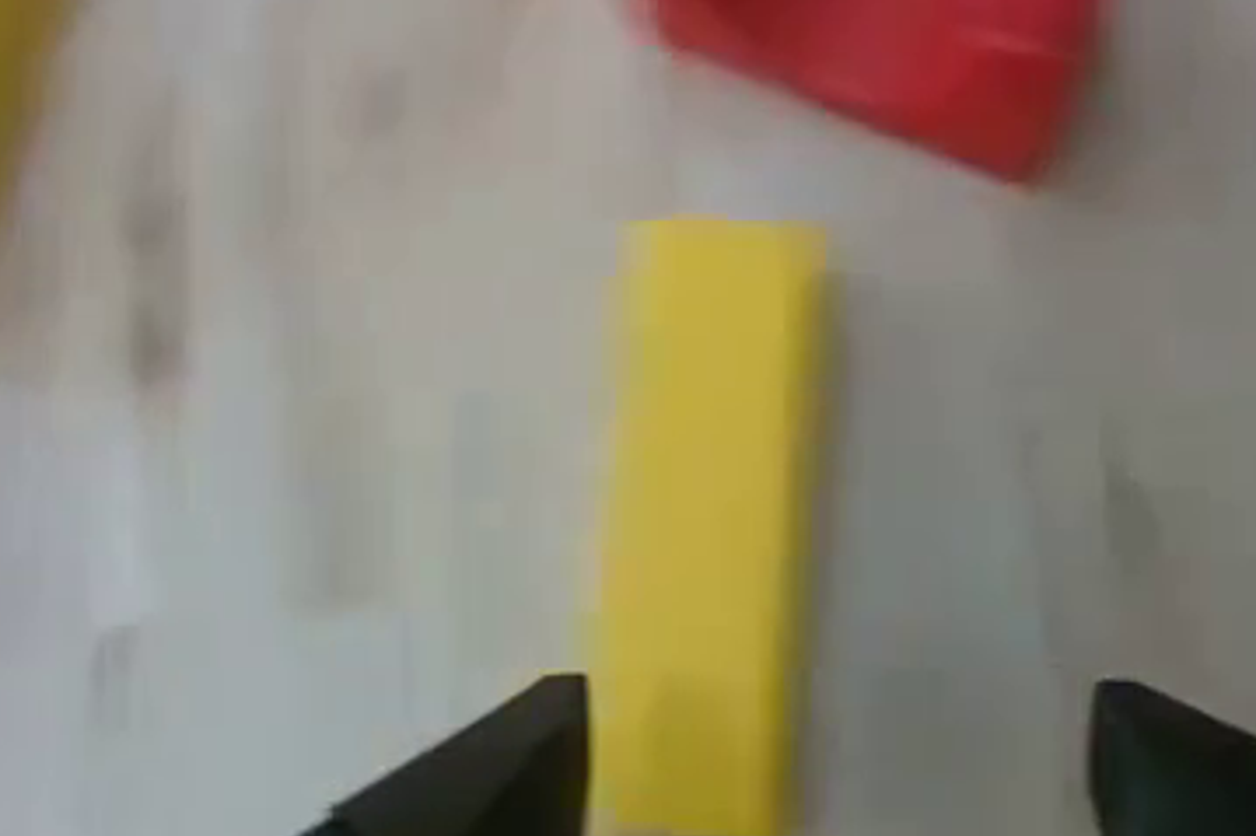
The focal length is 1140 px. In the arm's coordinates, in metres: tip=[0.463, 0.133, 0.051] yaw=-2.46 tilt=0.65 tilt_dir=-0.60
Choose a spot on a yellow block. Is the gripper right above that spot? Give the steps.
Yellow block: pixel (708, 515)
Where the gripper would land: (881, 752)
Error right in the image ≈ -0.019 m
Error up in the image ≈ 0.029 m
Image right, in the arm's axes = (cos(yaw), sin(yaw)) = (cos(-2.46), sin(-2.46)) = (-0.777, -0.630)
Image up, in the arm's axes = (-sin(yaw), cos(yaw)) = (0.630, -0.777)
Move = error right * image right + error up * image up = -0.019 * (-0.777, -0.630) + 0.029 * (0.630, -0.777) = (0.033, -0.011) m
Goal = tip + move = (0.463, 0.133) + (0.033, -0.011) = (0.496, 0.122) m
Distance to move = sqrt(0.033^2 + (-0.011)^2) = 0.035 m
Lined up (within 0.02 m)? 0.035 >= 0.02, so no
